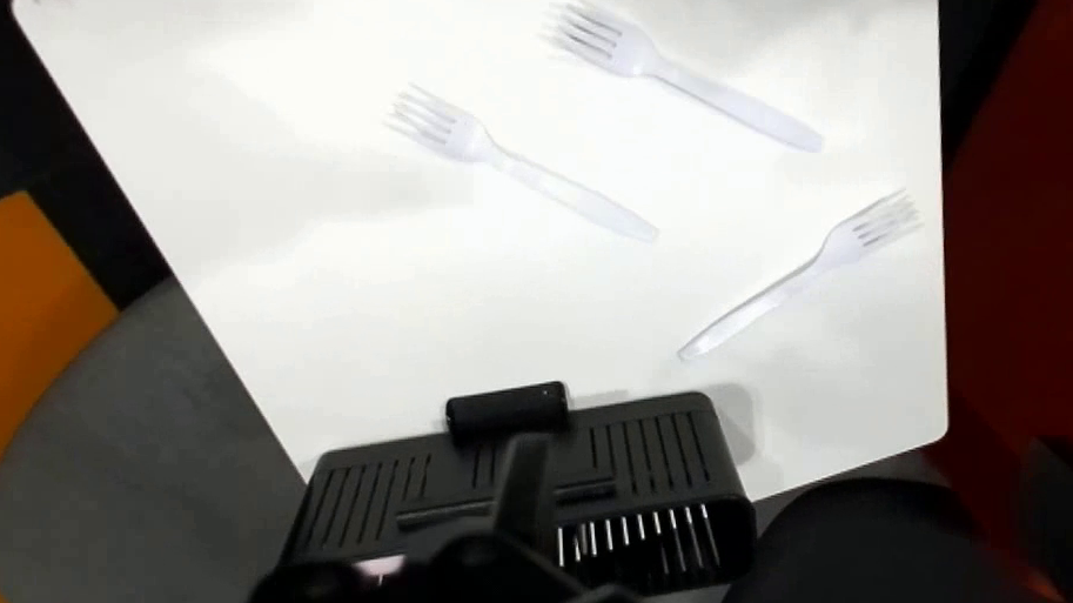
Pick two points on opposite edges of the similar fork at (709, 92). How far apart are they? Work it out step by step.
Physical size: about 15.9 cm
Edge pixels: (557, 16), (821, 148)
Size in the image = sqrt((821 - 557)^2 + (148 - 16)^2) = 295 px
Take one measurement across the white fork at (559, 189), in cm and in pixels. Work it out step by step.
Physical size: about 15.7 cm
Edge pixels: (395, 102), (654, 239)
Size in the image = sqrt((654 - 395)^2 + (239 - 102)^2) = 293 px
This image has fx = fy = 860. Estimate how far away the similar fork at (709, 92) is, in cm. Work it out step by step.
Distance = focal length * physical size / size in the image = 860 * 15.9 / 295 = 46.4 cm
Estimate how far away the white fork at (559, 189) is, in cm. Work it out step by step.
Distance = focal length * physical size / size in the image = 860 * 15.7 / 293 = 46.1 cm
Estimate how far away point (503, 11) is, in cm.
43.6
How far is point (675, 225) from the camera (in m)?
0.493
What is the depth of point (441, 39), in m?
0.439
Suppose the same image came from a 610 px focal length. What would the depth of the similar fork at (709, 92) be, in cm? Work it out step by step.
Distance = focal length * physical size / size in the image = 610 * 15.9 / 295 = 32.9 cm
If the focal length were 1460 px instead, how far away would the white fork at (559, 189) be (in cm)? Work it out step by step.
Distance = focal length * physical size / size in the image = 1460 * 15.7 / 293 = 78.2 cm
